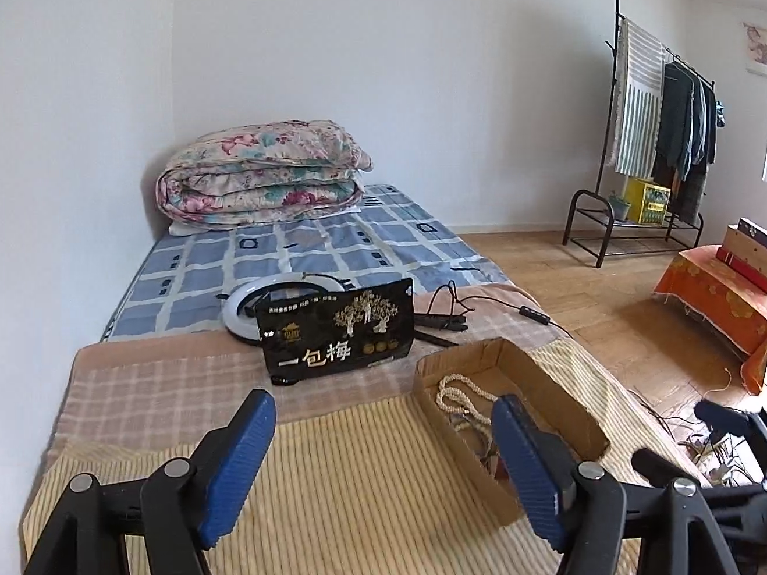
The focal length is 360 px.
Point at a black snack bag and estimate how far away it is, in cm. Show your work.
Pixel: (318, 333)
Opposite edges: (261, 343), (413, 321)
Size in pixels = √((413 − 261)² + (343 − 321)²) = 154 px
Physical size ≈ 23.3 cm
Depth = focal length × physical size ÷ size in pixels = 360 × 23.3 ÷ 154 = 54.5 cm
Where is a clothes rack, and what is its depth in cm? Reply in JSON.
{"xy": [602, 215], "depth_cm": 179.0}
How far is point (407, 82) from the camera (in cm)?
149.5
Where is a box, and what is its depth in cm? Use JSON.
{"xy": [647, 199], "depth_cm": 173.1}
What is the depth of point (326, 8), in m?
1.191
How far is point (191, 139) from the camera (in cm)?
132.4
